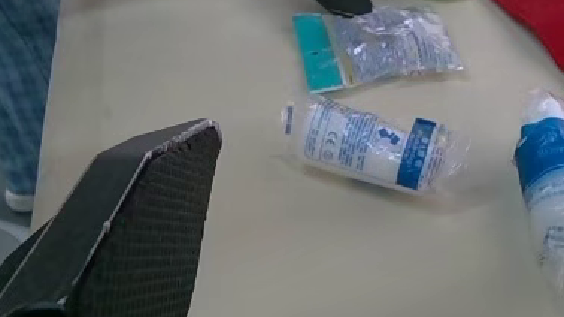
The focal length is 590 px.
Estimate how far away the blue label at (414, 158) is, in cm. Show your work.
True size ~ 3.4 cm
Edge pixels: (405, 187), (426, 120)
Size in the image = sqrt((426 - 405)**2 + (187 - 120)**2) = 70 px
Depth = focal length * true size / size in the image = 590 * 3.4 / 70 = 28.7 cm
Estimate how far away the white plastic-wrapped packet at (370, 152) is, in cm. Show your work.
True size ~ 3.0 cm
Edge pixels: (364, 181), (378, 117)
Size in the image = sqrt((378 - 364)**2 + (181 - 117)**2) = 66 px
Depth = focal length * true size / size in the image = 590 * 3.0 / 66 = 26.8 cm
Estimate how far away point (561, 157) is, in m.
0.256
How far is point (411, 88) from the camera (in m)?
0.335
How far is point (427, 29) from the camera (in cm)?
37.3
